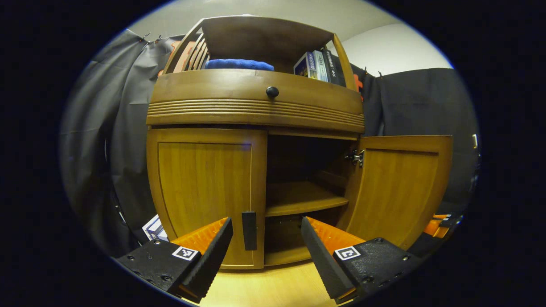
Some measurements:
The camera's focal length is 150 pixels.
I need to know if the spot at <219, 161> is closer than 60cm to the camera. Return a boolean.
true
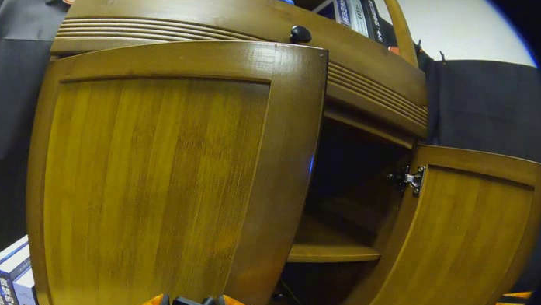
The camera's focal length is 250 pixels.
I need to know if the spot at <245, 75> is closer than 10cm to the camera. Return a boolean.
false
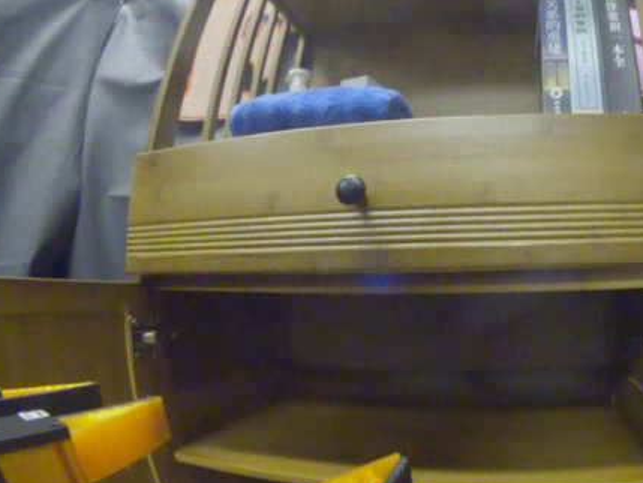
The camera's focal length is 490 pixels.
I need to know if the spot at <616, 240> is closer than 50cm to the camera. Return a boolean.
true
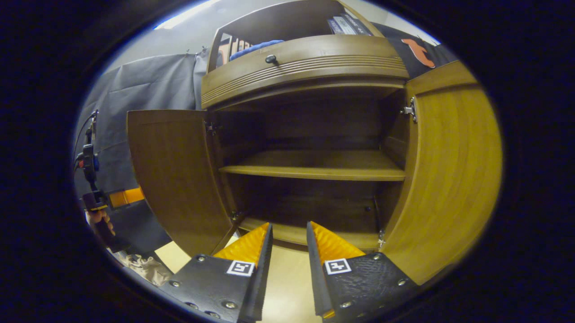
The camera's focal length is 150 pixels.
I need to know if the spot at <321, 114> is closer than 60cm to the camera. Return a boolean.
true
